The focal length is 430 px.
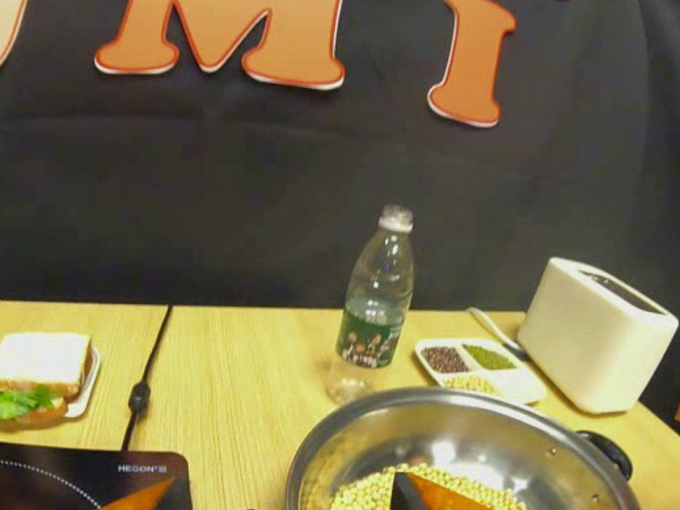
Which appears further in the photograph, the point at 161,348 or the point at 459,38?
the point at 459,38

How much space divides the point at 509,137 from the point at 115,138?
638 mm

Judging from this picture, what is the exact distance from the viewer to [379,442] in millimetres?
304

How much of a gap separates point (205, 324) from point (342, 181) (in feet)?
1.024

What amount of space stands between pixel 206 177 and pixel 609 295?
0.562 metres

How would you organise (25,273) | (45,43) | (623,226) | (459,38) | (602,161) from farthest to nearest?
(623,226) > (602,161) > (459,38) > (25,273) > (45,43)

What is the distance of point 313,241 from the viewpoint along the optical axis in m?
0.652

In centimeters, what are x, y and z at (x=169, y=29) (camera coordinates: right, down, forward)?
(-21.8, -36.7, 47.0)

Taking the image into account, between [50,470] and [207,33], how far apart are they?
1.945 feet

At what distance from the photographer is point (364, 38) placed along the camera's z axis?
556mm

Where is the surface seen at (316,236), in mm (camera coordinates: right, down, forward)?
(-36, -33, 649)

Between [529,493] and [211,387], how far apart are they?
13.06 inches

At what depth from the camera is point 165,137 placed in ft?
1.726

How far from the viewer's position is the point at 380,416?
307 millimetres

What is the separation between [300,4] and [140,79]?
10.13 inches

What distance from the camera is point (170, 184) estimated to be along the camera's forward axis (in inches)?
21.72

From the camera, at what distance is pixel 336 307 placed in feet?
2.317

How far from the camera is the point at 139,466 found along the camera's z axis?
0.219 m

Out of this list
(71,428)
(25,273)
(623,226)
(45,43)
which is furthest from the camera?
(623,226)

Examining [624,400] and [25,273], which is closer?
[624,400]

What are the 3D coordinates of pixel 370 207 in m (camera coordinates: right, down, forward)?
(0.048, -0.085, 0.659)

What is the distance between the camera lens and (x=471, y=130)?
2.172 ft
